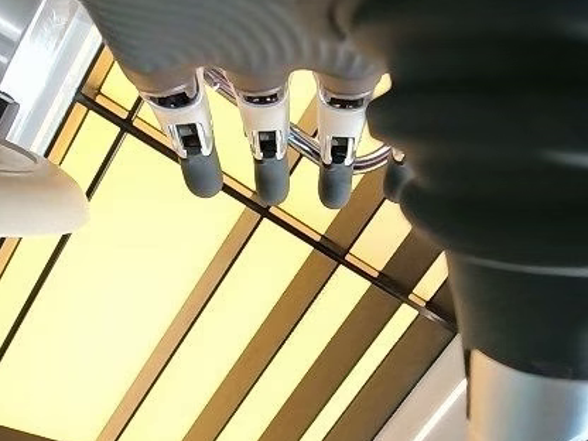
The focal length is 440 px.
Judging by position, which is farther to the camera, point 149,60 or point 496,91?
point 149,60

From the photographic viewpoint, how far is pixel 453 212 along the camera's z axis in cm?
6.5

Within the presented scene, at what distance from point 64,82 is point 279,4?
41.5 cm

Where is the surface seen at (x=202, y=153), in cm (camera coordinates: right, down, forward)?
(-3.0, -2.1, 14.9)

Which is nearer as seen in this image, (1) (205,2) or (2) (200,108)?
(1) (205,2)

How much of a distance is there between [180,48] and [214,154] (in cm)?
6.6

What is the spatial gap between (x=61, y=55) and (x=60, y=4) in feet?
0.129

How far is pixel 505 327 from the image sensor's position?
0.065m

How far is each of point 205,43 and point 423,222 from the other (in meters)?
0.051

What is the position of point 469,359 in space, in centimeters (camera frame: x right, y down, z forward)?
(3.1, 2.5, 7.5)

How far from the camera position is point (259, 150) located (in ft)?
0.538

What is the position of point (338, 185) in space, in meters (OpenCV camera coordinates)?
(0.018, -0.013, 0.183)

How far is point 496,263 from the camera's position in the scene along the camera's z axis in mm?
63

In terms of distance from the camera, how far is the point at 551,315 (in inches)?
2.36

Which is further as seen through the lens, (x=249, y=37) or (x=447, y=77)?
(x=249, y=37)

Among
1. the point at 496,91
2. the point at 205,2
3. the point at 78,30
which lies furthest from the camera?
the point at 78,30

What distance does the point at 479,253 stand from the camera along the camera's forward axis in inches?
2.51

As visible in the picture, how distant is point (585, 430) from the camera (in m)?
0.065

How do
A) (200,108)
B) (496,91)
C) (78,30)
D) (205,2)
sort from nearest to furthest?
(496,91)
(205,2)
(200,108)
(78,30)

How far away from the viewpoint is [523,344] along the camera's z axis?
6.3cm

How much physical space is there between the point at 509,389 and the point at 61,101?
0.450 m

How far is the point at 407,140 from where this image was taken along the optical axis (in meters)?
0.065
